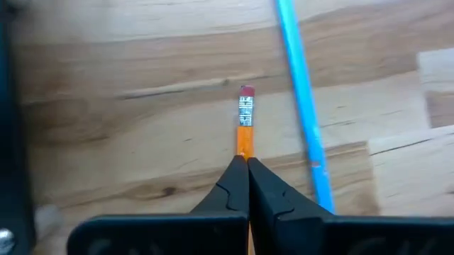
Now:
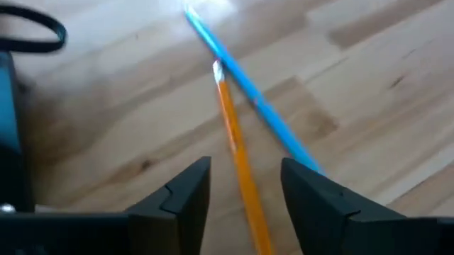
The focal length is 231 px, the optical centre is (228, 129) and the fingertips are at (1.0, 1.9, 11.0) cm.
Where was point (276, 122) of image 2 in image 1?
[322, 190]
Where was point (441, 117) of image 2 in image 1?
out of view
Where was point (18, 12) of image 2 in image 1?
out of view
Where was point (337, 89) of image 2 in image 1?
[399, 175]
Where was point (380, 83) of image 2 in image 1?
[442, 185]
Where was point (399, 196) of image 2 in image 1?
out of view
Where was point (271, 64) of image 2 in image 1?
[349, 113]
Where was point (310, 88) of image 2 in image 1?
[374, 162]
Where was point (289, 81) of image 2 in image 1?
[358, 146]
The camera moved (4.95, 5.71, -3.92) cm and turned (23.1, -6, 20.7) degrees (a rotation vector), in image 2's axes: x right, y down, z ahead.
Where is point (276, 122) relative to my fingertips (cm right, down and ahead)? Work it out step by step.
In image 1: (322, 190)
Lens distortion: small
Without the rotation = (322, 190) rotated by (-23.1, 6, -20.7) degrees = (412, 257)
Disparity in x = 412 − 276 = 136 px
Pixels from centre = 412 − 228 = 184 px
Depth = (focal length × move right − pixels from centre × move ahead) / disparity = (231 × 4.95 − 184 × (-3.92)) / 136 = (1143.45 − (-721.28)) / 136 = 1864.73 / 136 = 13.7 cm
Right of the camera = (x − centre x) × depth / focal length = (276 − 228) × 13.7 / 231 = 2.8 cm
Down from the camera = (y − centre y) × depth / focal length = (122 − 129) × 13.7 / 231 = -0.4 cm
From the fingertips = (right, down, depth) − fingertips = (2.8, -0.4, 13.7) − (1.0, 1.9, 11.0) = (1.8, -2.3, 2.7) cm
Between the fingers? no
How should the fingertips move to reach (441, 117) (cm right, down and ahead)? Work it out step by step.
In image 1: out of view, so can't triangulate
Depth ≈ 12.5 cm
Right of the camera ≈ 11.7 cm
Down from the camera ≈ -0.7 cm
From the fingertips = (right, down, depth) − fingertips = (11.7, -0.7, 12.5) − (1.0, 1.9, 11.0) = (10.7, -2.6, 1.5) cm
Between the fingers? no
